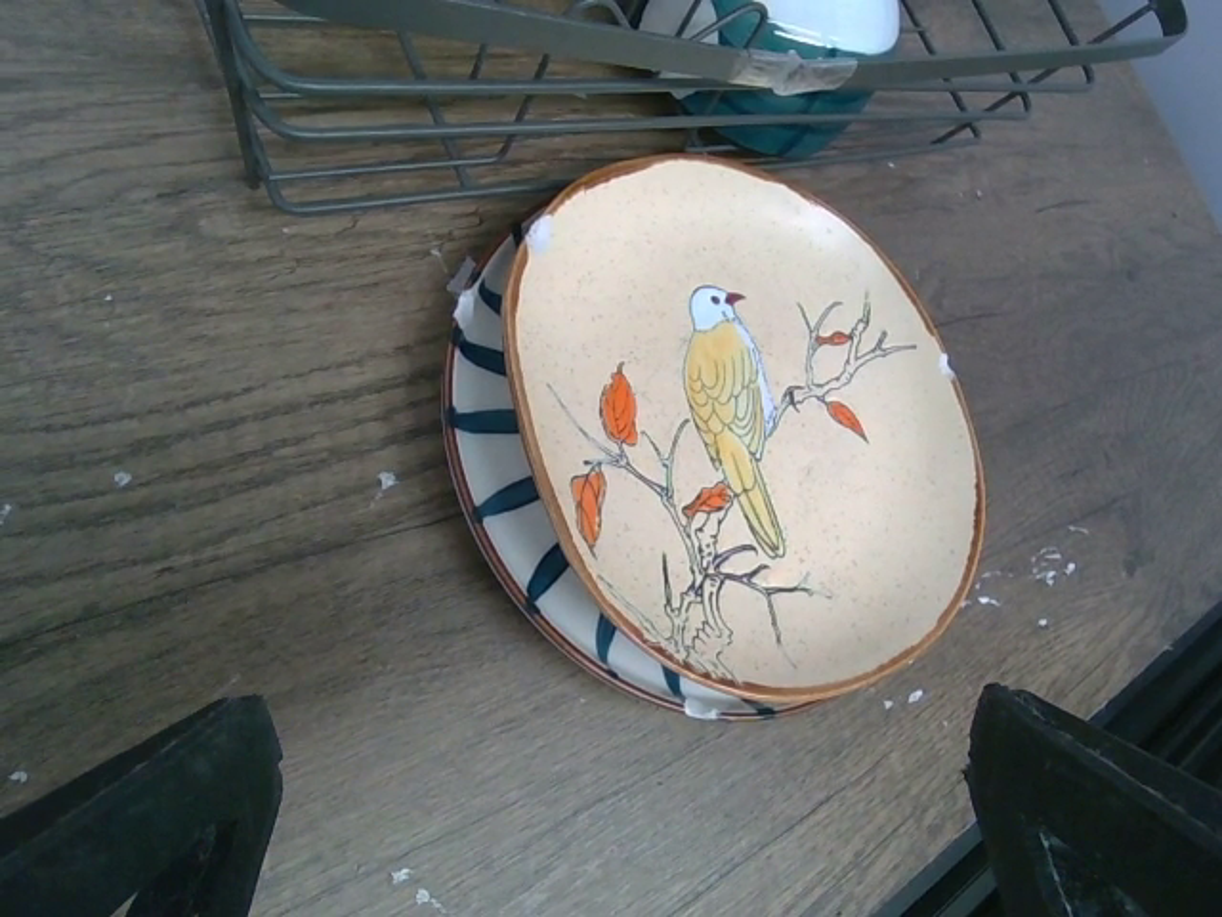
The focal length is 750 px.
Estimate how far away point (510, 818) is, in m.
0.215
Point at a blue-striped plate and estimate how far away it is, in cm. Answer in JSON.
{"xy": [485, 453], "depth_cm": 22.3}
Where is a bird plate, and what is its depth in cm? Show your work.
Position in the image: (749, 438)
Opposite edges: (637, 161), (848, 688)
Size in the image = √((848 - 637)² + (688 - 161)²) = 568 px
Real size ≈ 19.1 cm
Depth = focal length × real size / size in the image = 750 × 19.1 / 568 = 25.2 cm
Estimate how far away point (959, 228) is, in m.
0.410
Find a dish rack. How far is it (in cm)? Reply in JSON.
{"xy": [440, 125], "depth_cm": 24.7}
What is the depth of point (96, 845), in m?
0.064
